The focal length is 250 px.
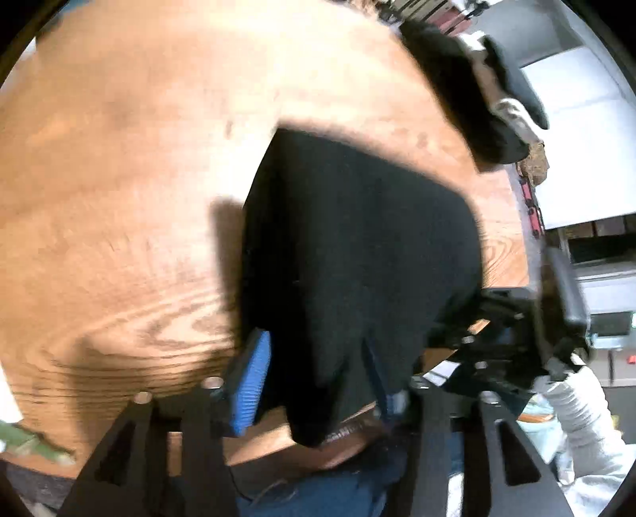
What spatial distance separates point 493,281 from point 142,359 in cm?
50.6

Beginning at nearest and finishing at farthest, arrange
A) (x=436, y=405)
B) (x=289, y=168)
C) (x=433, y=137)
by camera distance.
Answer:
(x=436, y=405) < (x=289, y=168) < (x=433, y=137)

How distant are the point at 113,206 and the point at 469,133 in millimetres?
585

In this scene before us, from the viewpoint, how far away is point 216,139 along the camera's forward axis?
0.519ft

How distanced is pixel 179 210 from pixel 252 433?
16.9cm

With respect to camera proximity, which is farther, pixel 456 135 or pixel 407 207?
pixel 456 135

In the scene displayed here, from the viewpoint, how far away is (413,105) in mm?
310

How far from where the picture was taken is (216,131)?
0.520 ft

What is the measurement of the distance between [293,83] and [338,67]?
99 mm

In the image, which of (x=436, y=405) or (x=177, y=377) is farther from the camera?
(x=177, y=377)

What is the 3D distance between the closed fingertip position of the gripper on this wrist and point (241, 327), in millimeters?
56

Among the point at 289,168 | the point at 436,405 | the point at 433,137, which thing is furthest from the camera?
the point at 433,137

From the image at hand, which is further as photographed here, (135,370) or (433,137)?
(433,137)

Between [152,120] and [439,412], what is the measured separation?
24.5 cm

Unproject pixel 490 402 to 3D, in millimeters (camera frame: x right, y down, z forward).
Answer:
(62, 47, 61)

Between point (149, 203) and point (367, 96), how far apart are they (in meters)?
0.281

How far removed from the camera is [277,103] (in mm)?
188

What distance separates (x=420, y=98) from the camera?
0.326 meters

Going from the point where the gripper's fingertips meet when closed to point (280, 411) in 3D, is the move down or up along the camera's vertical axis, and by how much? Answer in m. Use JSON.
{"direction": "down", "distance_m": 0.071}

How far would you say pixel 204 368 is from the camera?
14.1 cm

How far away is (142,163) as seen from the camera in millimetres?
131

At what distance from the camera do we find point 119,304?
0.119m

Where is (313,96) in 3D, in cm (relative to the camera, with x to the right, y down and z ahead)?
(-0.3, -18.3, 21.1)

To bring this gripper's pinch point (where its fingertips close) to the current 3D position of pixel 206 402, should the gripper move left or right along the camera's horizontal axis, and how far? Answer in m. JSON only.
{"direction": "left", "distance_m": 0.035}

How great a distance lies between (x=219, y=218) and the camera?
15.6 centimetres

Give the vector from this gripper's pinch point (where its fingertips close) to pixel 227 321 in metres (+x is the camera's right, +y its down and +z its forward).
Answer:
(-0.059, -0.001, 0.022)

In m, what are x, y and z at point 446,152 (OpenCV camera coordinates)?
(0.217, -0.198, 0.334)
